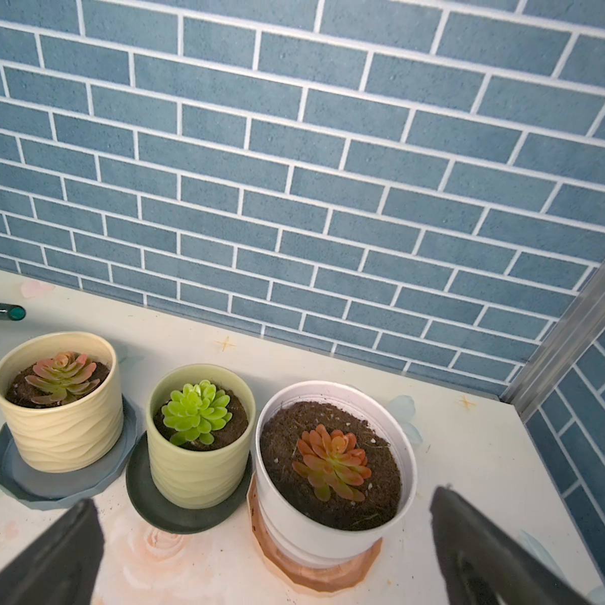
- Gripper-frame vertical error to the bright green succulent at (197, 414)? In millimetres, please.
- Down by 132 mm.
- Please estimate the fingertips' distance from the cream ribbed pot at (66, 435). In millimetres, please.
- 284 mm.
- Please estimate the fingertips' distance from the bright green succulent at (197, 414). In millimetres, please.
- 232 mm.
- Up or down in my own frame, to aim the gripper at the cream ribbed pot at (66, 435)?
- Down.
